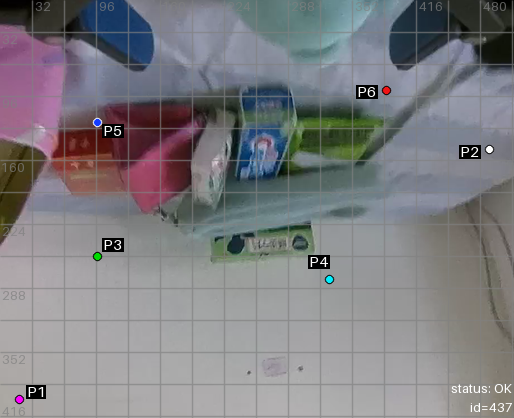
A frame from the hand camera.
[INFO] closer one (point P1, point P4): Point P1
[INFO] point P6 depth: 364 mm
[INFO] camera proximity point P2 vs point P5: Point P5
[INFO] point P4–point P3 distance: 336 mm
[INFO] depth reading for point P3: 493 mm
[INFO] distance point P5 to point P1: 334 mm
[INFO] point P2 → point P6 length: 306 mm
